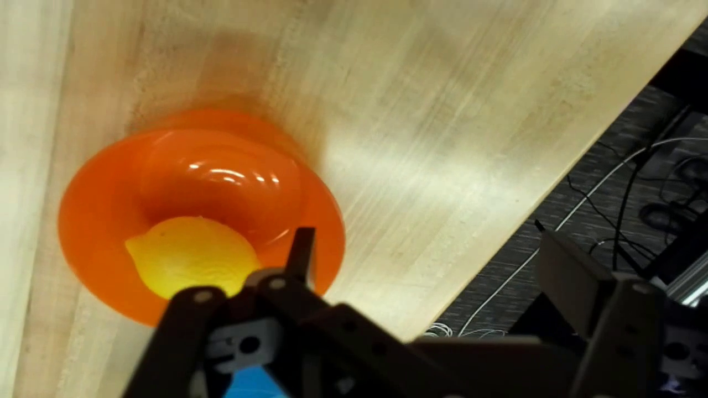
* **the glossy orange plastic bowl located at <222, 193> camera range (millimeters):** 216
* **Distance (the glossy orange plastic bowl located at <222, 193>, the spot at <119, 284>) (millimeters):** 65
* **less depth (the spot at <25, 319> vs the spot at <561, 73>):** spot at <561, 73>
